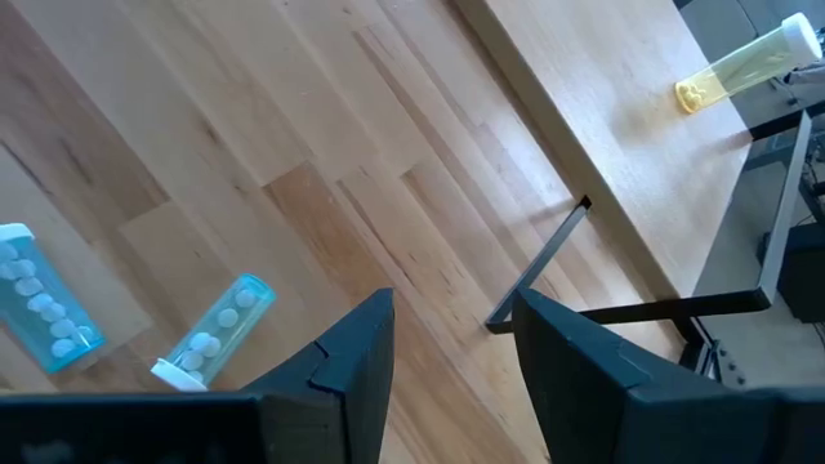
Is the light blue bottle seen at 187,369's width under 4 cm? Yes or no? Yes
